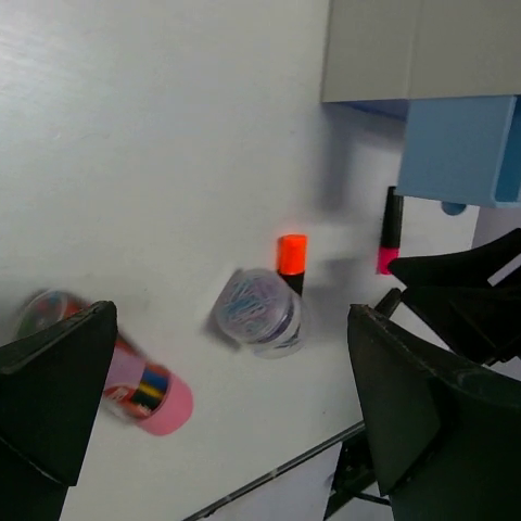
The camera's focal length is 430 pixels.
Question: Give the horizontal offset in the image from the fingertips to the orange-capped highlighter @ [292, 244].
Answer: 46 mm to the right

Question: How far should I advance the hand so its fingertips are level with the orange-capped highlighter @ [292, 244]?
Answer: 168 mm

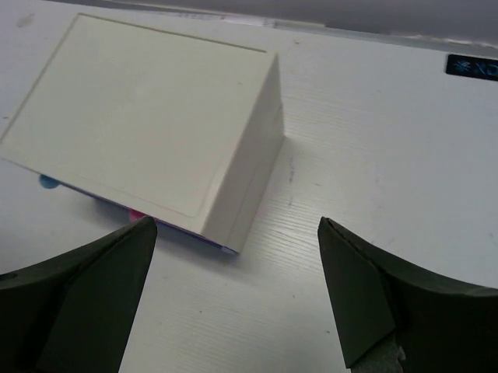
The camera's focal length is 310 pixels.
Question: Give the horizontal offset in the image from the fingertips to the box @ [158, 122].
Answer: 73 mm to the left

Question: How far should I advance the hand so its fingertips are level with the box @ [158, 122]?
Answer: 128 mm

